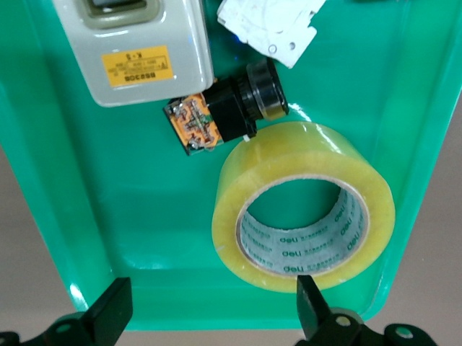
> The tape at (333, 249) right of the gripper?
Yes.
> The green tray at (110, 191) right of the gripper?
No.
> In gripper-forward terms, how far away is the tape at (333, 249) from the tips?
About 1.3 inches.
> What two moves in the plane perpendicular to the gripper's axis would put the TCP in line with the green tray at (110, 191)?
3.3 inches to the left; 1.8 inches up.
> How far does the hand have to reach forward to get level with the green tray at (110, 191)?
About 2.1 inches.
